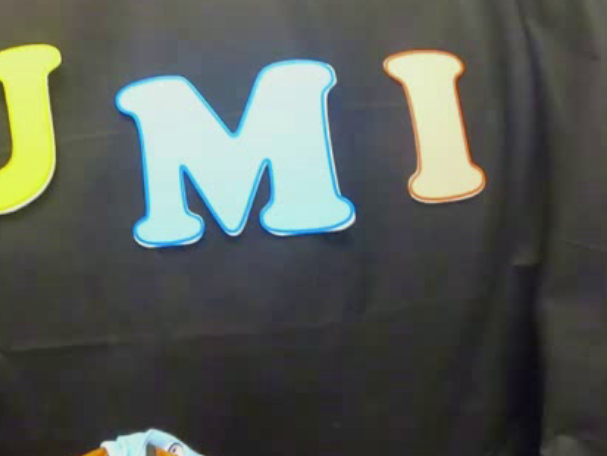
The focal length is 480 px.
Which sits in front relative to the camera, the spot at pixel (x=37, y=140) or the spot at pixel (x=500, y=362)?
Of the spot at pixel (x=37, y=140) and the spot at pixel (x=500, y=362), the one in front from the camera's view is the spot at pixel (x=37, y=140).
Checking: how far is the black cloth wall near (x=131, y=328) from my camera right now? (Unit: m)
From the lens, the black cloth wall near (x=131, y=328) is about 0.776 m away.
the depth at the spot at pixel (x=299, y=274)? (Unit: m)
The camera sees the spot at pixel (x=299, y=274) at a depth of 0.825 m.
Length of the straight line joining the black cloth wall near (x=131, y=328) and the spot at pixel (x=37, y=140)? (Unit: m)
From the black cloth wall near (x=131, y=328) to the spot at pixel (x=37, y=140) it is 0.409 m.
Find the depth of the spot at pixel (x=341, y=252). (Unit: m)
The spot at pixel (x=341, y=252) sits 0.839 m from the camera.
